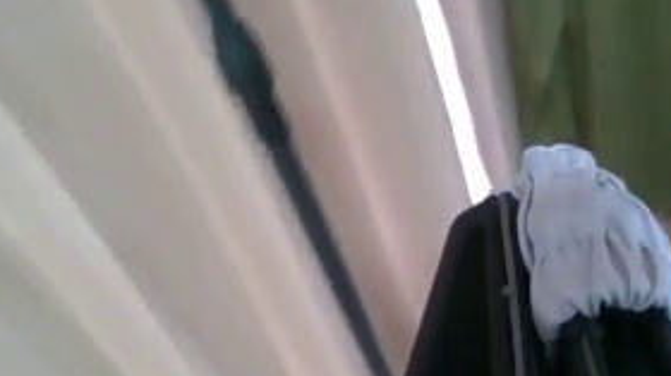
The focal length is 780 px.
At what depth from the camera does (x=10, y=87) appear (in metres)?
0.731

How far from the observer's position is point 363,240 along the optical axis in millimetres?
983

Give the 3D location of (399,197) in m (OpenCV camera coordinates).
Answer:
(0.080, 0.012, 0.947)

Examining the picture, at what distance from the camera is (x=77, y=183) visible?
2.652 ft

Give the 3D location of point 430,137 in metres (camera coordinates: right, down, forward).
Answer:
(0.110, -0.057, 0.887)

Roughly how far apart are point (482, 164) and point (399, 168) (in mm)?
99

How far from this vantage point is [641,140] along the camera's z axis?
0.840m

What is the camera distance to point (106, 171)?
0.823 meters

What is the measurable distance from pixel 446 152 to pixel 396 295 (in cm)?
24.5

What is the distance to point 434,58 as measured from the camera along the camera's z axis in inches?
32.21

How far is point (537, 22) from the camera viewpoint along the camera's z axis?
0.787m

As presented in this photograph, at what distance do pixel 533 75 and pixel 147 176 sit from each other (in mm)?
417

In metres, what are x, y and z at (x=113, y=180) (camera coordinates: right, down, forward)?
(-0.216, -0.005, 0.830)

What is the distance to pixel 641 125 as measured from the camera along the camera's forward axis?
829 mm

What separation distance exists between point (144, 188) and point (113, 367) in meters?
0.268

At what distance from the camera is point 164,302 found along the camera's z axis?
93.0cm
